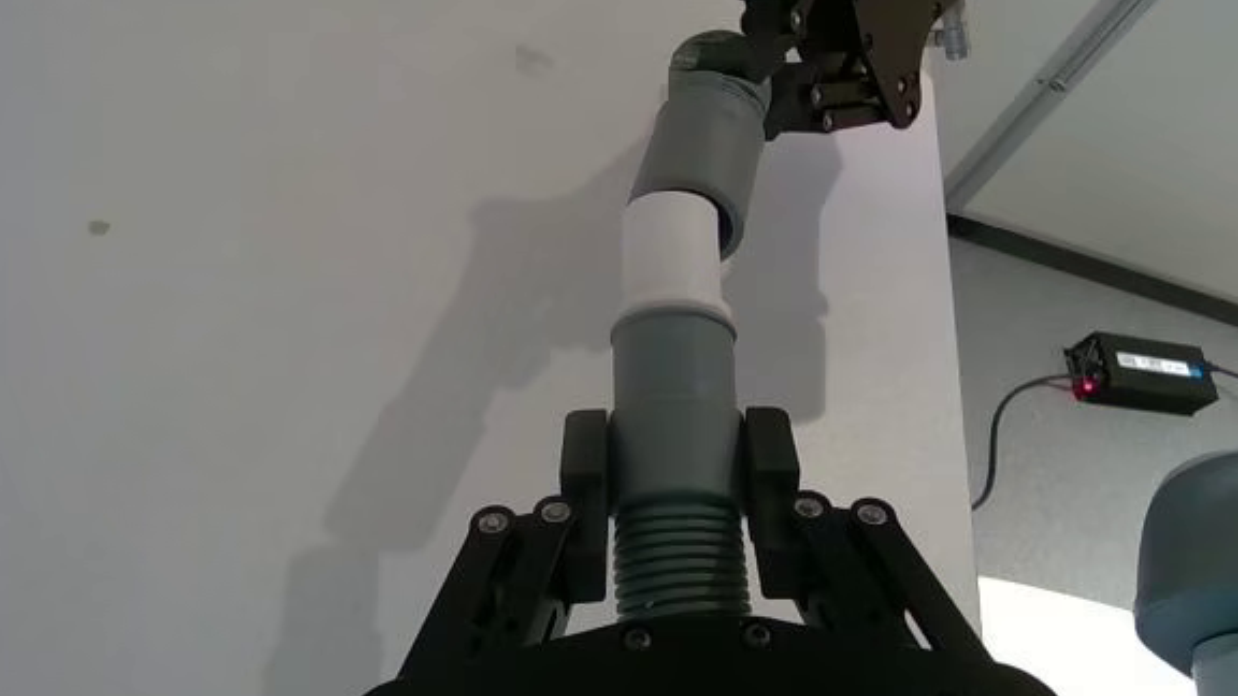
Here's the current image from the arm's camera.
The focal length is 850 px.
how long the black power box is in cm? Answer: 26
How far into the scene is the black power box, counting from the camera in cm? Answer: 143
